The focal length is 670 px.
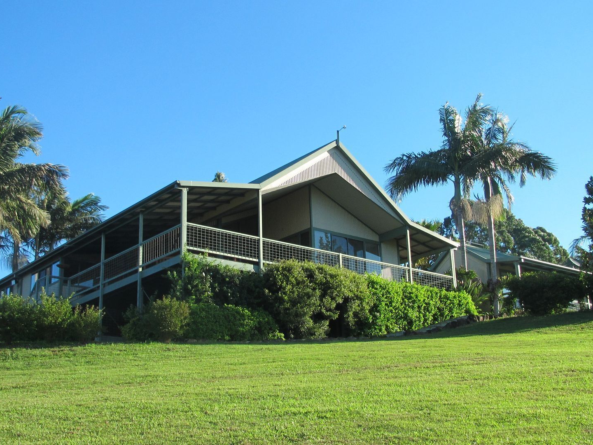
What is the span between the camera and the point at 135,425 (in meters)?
8.43

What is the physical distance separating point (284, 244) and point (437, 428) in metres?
15.1

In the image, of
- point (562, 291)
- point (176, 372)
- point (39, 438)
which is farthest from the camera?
point (562, 291)

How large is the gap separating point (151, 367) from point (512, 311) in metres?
17.5

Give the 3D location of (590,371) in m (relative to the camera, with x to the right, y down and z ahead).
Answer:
(4.73, 2.40, 11.12)

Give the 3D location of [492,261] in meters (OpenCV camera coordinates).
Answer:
(8.32, 1.65, 29.13)

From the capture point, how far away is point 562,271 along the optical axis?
3360 cm

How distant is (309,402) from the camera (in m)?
9.35

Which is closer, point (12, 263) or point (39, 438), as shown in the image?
point (39, 438)

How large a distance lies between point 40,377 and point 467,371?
8.05m

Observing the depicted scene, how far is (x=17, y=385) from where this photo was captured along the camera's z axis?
12115mm

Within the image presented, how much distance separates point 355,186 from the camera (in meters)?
25.4

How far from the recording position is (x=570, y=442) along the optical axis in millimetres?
7243

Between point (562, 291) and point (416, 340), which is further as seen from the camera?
point (562, 291)

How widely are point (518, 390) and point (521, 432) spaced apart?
2186mm

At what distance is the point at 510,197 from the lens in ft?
102

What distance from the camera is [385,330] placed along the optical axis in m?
22.7

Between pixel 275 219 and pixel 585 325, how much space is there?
11.5m

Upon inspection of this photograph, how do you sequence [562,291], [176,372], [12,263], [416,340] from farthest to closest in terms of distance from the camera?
[12,263], [562,291], [416,340], [176,372]

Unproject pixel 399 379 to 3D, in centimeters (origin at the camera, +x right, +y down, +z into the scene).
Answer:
(168, 255, 1109)

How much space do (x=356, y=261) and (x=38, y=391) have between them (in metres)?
15.8

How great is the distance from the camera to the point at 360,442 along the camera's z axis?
7477 millimetres

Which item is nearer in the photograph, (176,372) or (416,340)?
(176,372)
